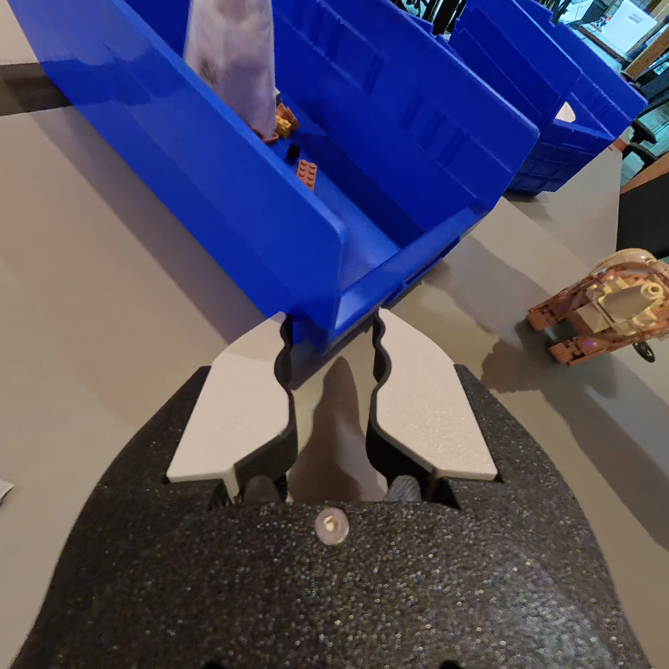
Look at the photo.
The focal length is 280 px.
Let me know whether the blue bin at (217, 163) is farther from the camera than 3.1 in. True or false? true
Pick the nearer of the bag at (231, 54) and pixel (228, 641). Pixel (228, 641) is nearer the lens.
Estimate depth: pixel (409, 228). I'd say 9.9 in.
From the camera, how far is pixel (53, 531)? 4.1 in from the camera.
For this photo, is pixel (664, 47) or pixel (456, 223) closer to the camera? That's pixel (456, 223).
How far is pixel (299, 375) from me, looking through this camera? Depth: 6.5 in.
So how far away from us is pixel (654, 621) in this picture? 6.8 in from the camera.
